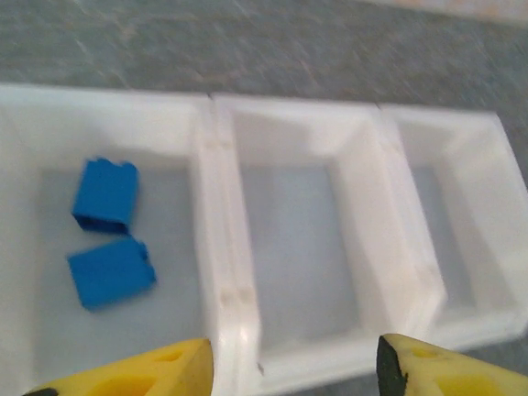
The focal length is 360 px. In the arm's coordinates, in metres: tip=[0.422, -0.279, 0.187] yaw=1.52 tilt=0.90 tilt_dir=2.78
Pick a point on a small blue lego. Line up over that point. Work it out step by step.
Small blue lego: pixel (111, 272)
Where the gripper would land: (222, 360)
Error right in the image ~ -0.064 m
Error up in the image ~ 0.048 m
Image right, in the arm's axes = (cos(yaw), sin(yaw)) = (cos(1.52), sin(1.52)) = (0.051, 0.999)
Image up, in the arm's axes = (-sin(yaw), cos(yaw)) = (-0.999, 0.051)
Move = error right * image right + error up * image up = -0.064 * (0.051, 0.999) + 0.048 * (-0.999, 0.051) = (-0.051, -0.061) m
New position = tip + move = (0.422, -0.279) + (-0.051, -0.061) = (0.371, -0.340) m
Length of the move = sqrt((-0.051)**2 + (-0.061)**2) = 0.080 m
Lined up to begin with (within 0.02 m)? 0.080 >= 0.02, so no
